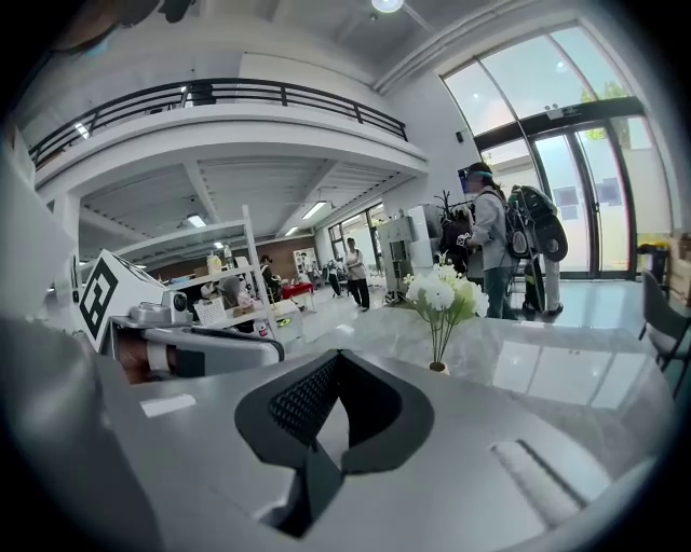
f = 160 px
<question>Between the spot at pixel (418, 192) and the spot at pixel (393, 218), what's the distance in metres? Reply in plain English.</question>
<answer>Close to 0.83 metres.</answer>
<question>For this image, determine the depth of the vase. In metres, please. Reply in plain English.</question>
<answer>Estimated at 0.25 metres.</answer>
